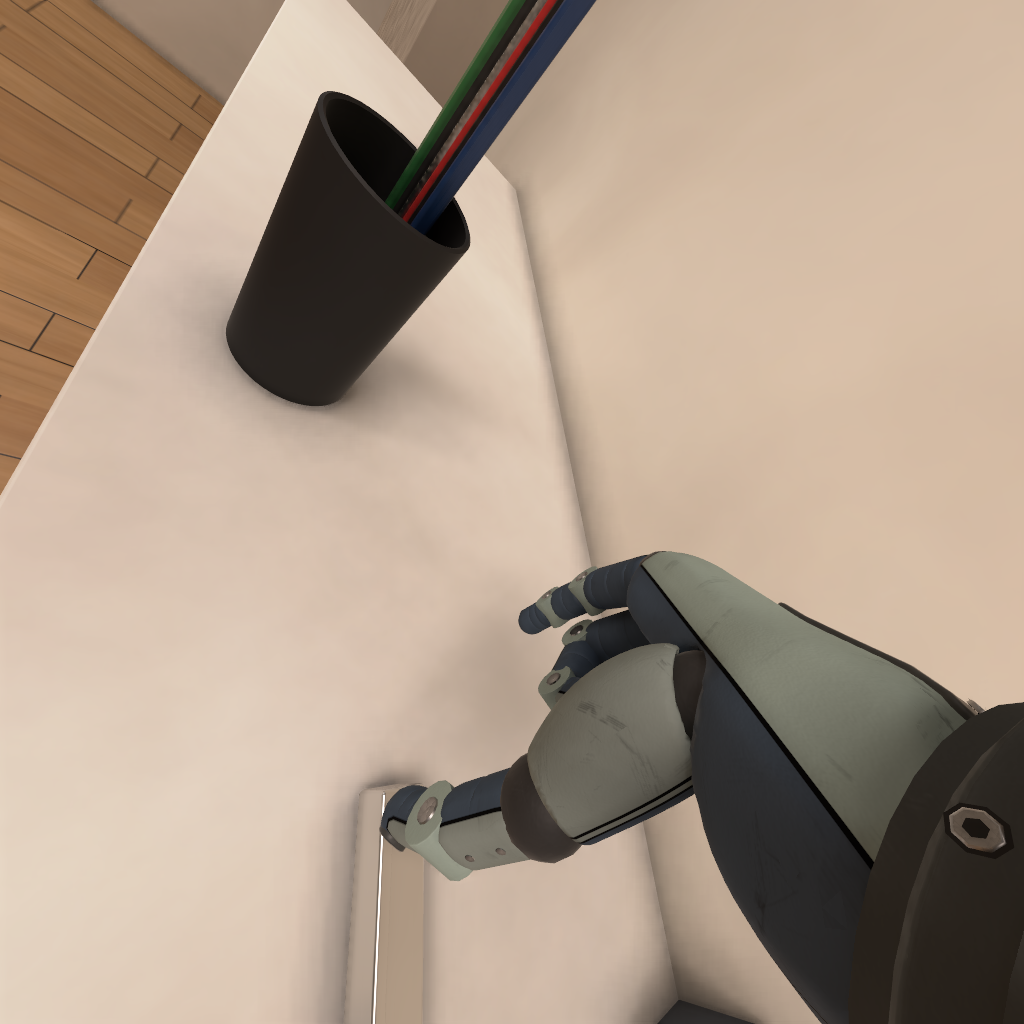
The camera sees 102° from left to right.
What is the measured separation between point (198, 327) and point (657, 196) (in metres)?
0.53

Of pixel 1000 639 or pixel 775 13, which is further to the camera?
pixel 775 13

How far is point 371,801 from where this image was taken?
0.18 meters

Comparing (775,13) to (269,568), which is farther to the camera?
(775,13)

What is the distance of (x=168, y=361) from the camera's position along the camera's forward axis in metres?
0.21

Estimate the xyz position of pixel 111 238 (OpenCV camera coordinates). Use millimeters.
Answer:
(-1097, -749, 1129)

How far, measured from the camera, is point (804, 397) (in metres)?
0.32

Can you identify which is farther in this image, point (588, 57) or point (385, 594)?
point (588, 57)

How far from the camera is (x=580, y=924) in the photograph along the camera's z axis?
0.24 metres

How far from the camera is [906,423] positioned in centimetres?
27.2

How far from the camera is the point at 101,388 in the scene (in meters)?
0.18

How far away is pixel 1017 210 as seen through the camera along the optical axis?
0.26 m

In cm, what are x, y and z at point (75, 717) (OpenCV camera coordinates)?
(-14.7, 6.9, 13.9)

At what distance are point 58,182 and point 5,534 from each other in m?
1.65

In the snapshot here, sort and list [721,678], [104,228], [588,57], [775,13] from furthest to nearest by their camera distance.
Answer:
[104,228], [588,57], [775,13], [721,678]

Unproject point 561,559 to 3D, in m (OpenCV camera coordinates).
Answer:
(0.046, 0.044, 0.385)

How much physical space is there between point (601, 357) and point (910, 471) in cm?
31.4

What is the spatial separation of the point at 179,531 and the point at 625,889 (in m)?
0.35

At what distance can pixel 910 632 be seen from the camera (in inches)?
9.60

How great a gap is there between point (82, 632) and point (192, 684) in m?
0.04

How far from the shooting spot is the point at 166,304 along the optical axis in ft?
0.71

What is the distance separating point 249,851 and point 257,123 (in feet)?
1.58

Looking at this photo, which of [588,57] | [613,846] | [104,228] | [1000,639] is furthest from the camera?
[104,228]
